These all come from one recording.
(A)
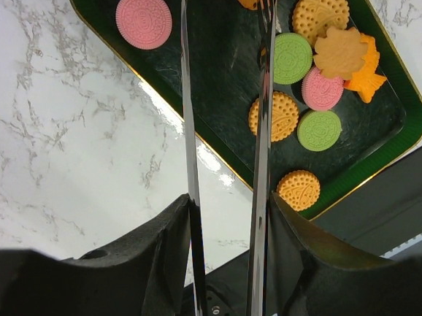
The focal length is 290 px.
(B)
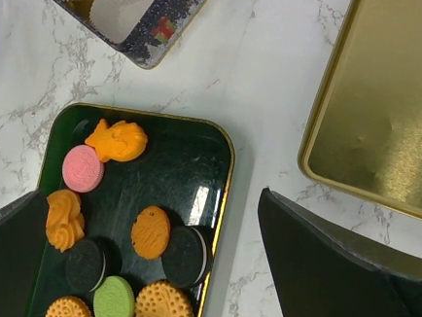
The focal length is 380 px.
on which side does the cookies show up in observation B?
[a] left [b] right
a
